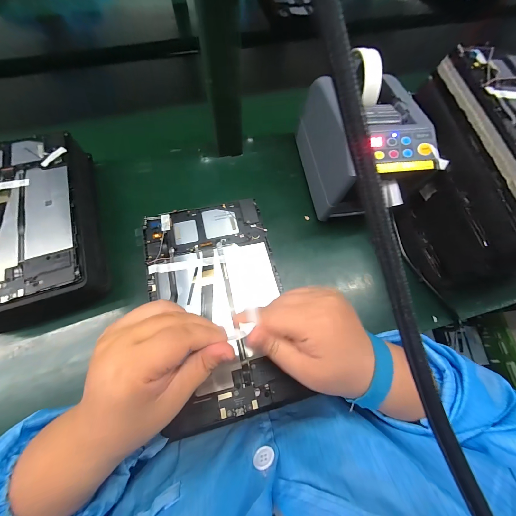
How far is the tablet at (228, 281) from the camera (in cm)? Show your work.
Opposite edges: (174, 210), (233, 422)
Real span ≈ 24.6 cm
Apparent span = √((233 - 174)² + (422 - 210)²) = 220 px
Focal length ≈ 240 px
Distance from the camera = focal length · real span / apparent span = 240 · 24.6 / 220 = 26.8 cm
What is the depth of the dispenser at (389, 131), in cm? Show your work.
Opposite edges: (310, 85), (400, 205)
Real span ≈ 20.9 cm
Apparent span = √((400 - 310)² + (205 - 85)²) = 150 px
Distance from the camera = focal length · real span / apparent span = 240 · 20.9 / 150 = 33.4 cm
